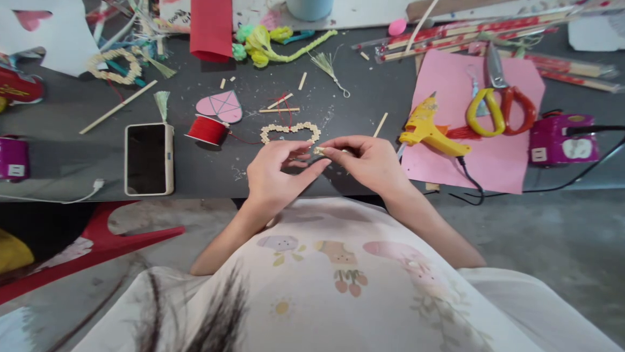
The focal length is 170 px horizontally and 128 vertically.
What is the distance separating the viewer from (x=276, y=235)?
0.647 feet

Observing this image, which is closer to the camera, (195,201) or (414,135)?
(414,135)

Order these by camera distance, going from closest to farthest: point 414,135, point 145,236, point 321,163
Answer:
1. point 321,163
2. point 414,135
3. point 145,236

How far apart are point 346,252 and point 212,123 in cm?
30.3

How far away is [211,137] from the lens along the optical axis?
0.867 feet

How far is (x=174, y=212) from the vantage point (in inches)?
41.01

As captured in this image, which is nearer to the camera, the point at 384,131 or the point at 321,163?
the point at 321,163

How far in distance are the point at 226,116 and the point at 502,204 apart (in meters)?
1.55

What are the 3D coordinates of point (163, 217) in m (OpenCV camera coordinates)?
(-0.951, 0.351, 1.045)

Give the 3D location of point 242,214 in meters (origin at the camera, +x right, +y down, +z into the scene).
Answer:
(-0.094, 0.068, 0.223)

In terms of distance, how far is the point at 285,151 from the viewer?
0.19 m

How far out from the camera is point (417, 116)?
28.0 cm

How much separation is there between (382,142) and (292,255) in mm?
186

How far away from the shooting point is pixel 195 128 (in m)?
0.26

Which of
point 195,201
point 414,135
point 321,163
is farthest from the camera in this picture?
point 195,201

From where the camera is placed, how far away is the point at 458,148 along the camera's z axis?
0.28 m

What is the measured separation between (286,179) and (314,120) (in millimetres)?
173

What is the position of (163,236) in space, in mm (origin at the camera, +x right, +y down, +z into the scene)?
(-862, 460, 945)

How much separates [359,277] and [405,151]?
0.25 m

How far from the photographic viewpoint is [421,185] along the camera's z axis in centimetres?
30.3

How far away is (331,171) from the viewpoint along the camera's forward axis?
294mm

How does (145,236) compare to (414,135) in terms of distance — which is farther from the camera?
(145,236)

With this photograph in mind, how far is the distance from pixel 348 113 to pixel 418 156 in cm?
15.5
